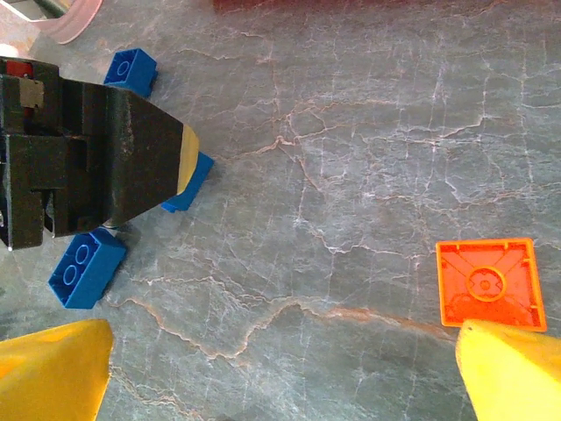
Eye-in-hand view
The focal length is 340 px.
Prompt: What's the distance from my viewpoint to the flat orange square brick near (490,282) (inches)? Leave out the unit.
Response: 5.0

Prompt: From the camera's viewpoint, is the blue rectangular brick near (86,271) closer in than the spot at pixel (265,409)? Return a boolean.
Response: False

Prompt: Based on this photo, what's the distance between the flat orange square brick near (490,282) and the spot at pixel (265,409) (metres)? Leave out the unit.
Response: 0.114

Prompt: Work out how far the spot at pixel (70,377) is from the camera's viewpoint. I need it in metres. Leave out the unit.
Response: 0.076

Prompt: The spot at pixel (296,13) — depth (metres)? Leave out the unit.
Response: 0.231

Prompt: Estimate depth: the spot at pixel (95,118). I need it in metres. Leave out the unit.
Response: 0.138

